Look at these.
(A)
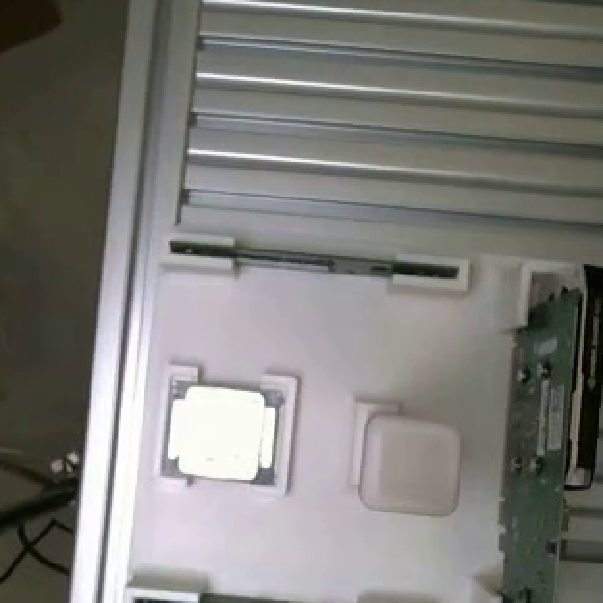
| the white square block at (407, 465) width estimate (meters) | 0.029 |
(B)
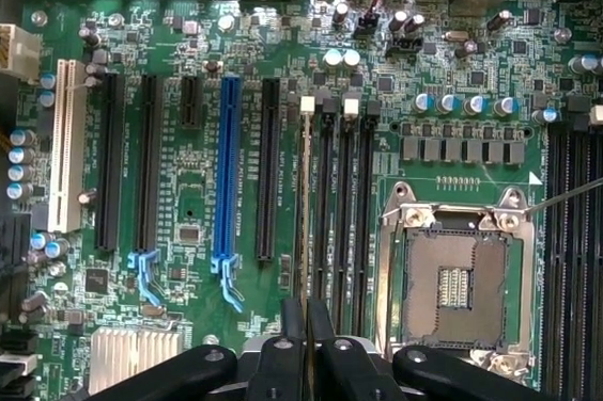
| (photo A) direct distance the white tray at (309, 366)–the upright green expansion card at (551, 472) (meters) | 0.125 |
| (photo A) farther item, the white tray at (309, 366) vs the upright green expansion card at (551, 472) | white tray |
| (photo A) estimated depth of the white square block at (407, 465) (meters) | 0.228 |
